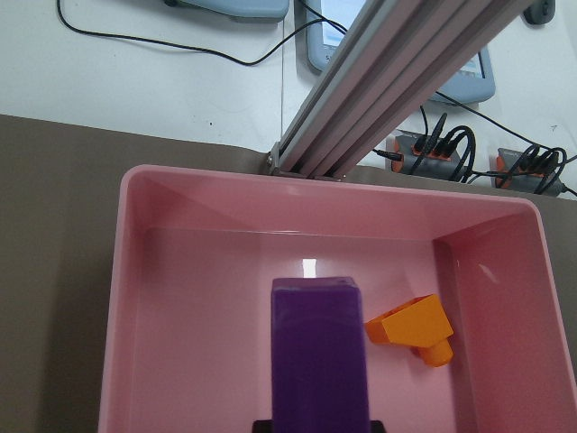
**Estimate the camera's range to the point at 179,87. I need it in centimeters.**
Estimated at 52 cm.

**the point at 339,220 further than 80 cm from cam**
No

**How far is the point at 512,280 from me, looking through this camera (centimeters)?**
Somewhere near 36 cm.

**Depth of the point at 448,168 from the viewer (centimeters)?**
56 cm from the camera.

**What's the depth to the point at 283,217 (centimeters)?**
Somewhere near 34 cm.

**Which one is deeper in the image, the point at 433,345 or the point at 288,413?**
It would be the point at 433,345.

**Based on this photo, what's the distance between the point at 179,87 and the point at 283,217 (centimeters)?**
Straight line: 27 cm.

